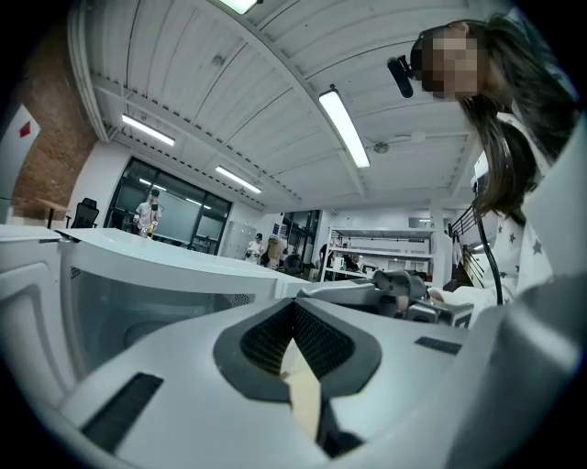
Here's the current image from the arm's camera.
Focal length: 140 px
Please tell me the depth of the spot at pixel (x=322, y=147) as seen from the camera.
about 2.12 m
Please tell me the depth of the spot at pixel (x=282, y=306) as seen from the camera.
about 0.09 m
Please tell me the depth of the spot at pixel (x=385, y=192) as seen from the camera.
about 2.89 m
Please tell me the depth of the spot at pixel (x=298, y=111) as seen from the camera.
about 1.53 m
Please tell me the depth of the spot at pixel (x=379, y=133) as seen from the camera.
about 1.55 m
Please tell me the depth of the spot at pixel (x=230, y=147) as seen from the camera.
about 2.44 m
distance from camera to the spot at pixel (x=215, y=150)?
about 2.27 m
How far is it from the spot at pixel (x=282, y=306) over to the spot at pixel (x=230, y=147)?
about 3.23 m
